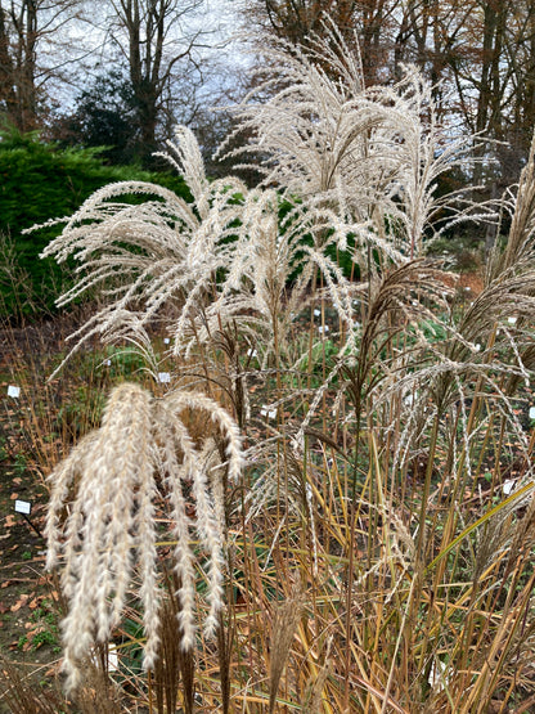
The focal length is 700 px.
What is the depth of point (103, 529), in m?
0.492
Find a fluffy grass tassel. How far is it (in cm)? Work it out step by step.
Position in the image: (129, 517)
Opposite edges: (75, 687), (170, 394)
Size in pixels = √((170 - 75)² + (687 - 394)²) = 308 px
Physical size ≈ 23.0 cm
Depth = focal length × physical size / size in pixels = 700 × 23.0 / 308 = 52.3 cm
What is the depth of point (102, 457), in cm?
49.4
